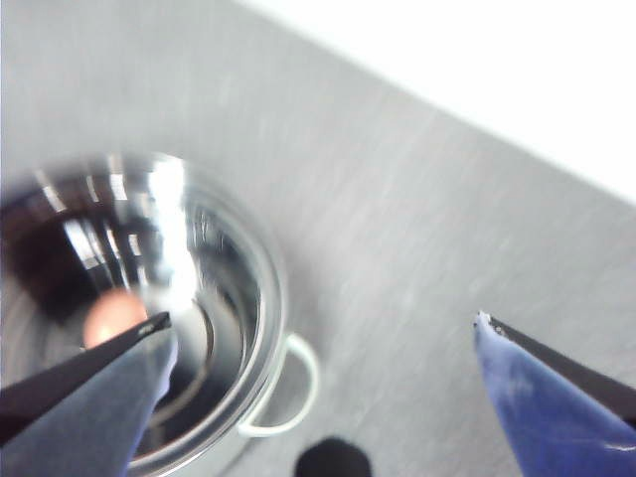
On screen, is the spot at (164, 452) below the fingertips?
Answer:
Yes.
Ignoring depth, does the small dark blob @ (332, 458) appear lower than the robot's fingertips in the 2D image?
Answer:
Yes.
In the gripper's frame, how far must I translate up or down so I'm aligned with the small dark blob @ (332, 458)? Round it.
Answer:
Down 10 inches.
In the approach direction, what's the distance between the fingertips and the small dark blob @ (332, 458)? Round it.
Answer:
Roughly 7 inches.
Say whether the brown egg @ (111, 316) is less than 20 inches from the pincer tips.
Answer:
Yes
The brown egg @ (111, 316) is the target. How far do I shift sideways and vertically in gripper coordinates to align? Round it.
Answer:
Left 6 inches, down 4 inches.
